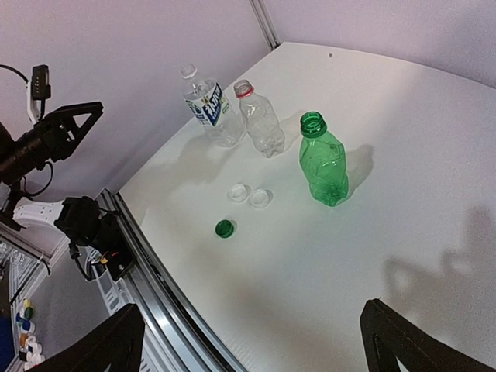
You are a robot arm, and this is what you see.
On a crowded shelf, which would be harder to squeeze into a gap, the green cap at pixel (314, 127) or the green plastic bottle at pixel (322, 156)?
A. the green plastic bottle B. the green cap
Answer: A
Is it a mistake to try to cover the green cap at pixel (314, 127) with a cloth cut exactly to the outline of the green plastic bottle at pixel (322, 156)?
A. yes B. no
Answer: B
